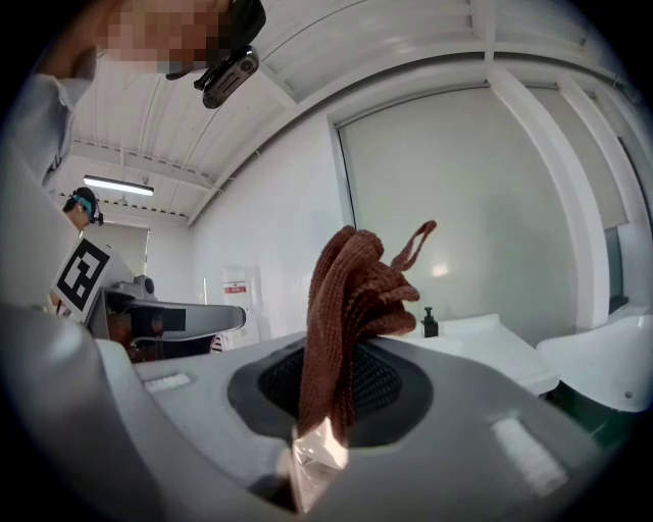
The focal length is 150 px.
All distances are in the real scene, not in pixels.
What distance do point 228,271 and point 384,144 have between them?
1807 mm

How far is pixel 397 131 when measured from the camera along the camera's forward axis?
100.6 centimetres

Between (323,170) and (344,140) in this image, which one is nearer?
(323,170)

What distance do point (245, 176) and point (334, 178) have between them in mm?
1578

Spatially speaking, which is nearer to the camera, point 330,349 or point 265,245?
point 330,349

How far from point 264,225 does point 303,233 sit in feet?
1.855

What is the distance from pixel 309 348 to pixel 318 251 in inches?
40.42

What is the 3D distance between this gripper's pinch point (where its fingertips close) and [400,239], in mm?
999

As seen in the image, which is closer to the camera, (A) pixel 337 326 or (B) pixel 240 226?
(A) pixel 337 326

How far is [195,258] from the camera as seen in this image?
3079mm

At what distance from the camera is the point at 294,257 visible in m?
1.227

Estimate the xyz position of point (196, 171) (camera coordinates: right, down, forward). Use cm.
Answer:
(-222.9, -146.6, 197.3)

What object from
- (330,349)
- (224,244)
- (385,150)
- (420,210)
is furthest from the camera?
(224,244)

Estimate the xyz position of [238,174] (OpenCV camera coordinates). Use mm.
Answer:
(-1395, -1302, 2075)

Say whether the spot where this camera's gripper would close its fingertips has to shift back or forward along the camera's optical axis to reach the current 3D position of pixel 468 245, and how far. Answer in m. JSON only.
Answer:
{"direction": "forward", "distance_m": 0.621}

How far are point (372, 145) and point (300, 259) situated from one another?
1.143 m

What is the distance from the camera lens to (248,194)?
70.43 inches

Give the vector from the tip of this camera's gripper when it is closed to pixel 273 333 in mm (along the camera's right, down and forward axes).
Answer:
(-479, 654, 1191)

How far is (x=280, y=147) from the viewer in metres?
1.532

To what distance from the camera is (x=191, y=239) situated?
10.942 ft

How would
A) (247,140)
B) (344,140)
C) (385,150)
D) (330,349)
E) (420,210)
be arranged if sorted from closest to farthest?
(330,349), (420,210), (385,150), (344,140), (247,140)

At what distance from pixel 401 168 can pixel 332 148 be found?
23.20 inches

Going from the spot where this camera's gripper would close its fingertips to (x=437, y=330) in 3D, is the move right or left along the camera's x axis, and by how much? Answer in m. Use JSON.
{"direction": "right", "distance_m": 0.526}

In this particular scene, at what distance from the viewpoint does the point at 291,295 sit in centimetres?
121.5

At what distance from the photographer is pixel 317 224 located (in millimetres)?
1127

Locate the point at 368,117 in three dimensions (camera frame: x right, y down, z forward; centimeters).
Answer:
(40.4, -134.2, 115.6)

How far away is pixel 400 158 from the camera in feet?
3.244
